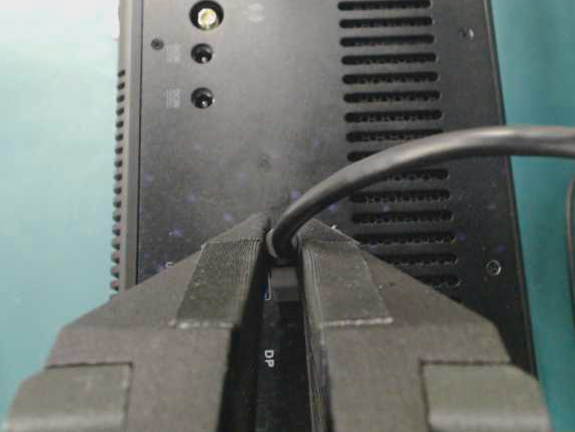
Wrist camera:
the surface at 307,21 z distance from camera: 20.1 centimeters
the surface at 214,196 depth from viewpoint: 19.0 centimeters
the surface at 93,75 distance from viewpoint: 39.0 centimeters
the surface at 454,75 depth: 19.8 centimeters
